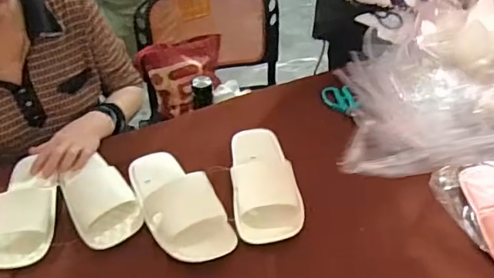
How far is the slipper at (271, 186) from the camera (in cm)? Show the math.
Edges: (257, 128), (273, 242)
Actual size across the view ≈ 20.2 cm
Size in pixels = √((273 − 257)² + (242 − 128)²) = 115 px
Focal length ≈ 480 px
Depth = focal length × actual size ÷ size in pixels = 480 × 20.2 ÷ 115 = 84.3 cm
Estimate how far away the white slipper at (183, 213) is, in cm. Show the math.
Edges: (157, 152), (207, 261)
Actual size across the view ≈ 19.9 cm
Size in pixels = √((207 − 157)² + (261 − 152)²) = 120 px
Depth = focal length × actual size ÷ size in pixels = 480 × 19.9 ÷ 120 = 79.6 cm
